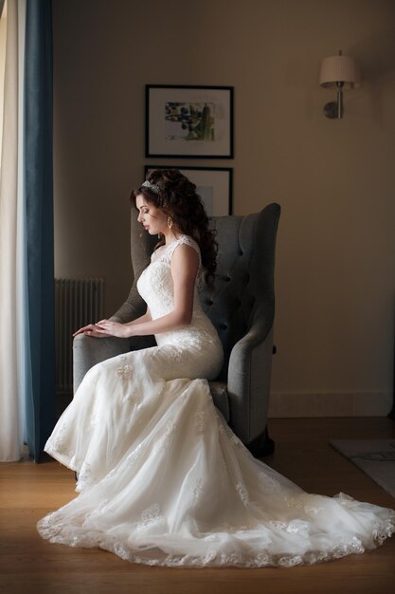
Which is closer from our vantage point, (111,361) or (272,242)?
(111,361)

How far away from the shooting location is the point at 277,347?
4609 millimetres

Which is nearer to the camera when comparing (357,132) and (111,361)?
(111,361)

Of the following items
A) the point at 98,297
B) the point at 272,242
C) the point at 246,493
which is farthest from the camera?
the point at 98,297

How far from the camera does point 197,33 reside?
4.50 m

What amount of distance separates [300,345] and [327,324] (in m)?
0.21

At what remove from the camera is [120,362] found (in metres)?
2.87

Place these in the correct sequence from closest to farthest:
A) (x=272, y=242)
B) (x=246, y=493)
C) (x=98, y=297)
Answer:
1. (x=246, y=493)
2. (x=272, y=242)
3. (x=98, y=297)

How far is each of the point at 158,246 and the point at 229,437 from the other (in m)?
1.07

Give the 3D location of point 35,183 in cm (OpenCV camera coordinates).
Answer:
(-76, -53, 355)

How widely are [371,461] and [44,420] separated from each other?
157 cm

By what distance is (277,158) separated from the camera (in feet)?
15.0

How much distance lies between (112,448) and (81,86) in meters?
2.51

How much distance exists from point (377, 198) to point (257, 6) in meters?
1.36

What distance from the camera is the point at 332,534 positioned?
2475mm

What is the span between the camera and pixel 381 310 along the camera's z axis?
4.72 metres

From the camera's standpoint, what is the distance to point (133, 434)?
2.71 m

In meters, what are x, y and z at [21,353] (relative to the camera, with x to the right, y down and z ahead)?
(-0.85, 0.27, 3.66)

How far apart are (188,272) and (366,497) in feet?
3.78

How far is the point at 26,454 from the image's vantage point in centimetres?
375

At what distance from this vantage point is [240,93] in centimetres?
454

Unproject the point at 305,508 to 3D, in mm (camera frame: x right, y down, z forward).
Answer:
(379, 739, 2664)

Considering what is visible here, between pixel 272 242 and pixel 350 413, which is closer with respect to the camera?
pixel 272 242
